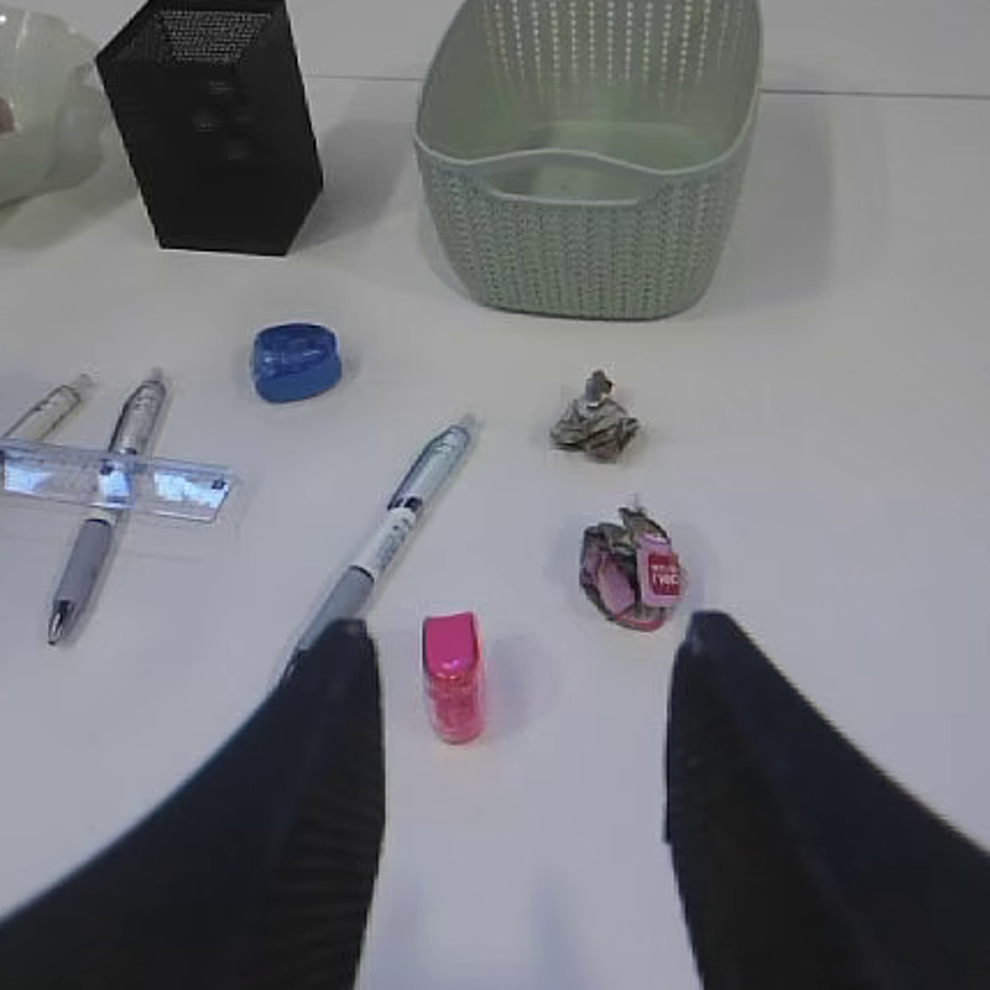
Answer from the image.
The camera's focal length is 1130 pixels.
1. Looking at this frame, how far are the fingertips from the pink pencil sharpener at 448,638 in millimeters?
~264 millimetres
2. Is the ruler at 49,471 less than 1000 millimetres from the gripper's fingertips? Write 1 for yes and 0 for no.
1
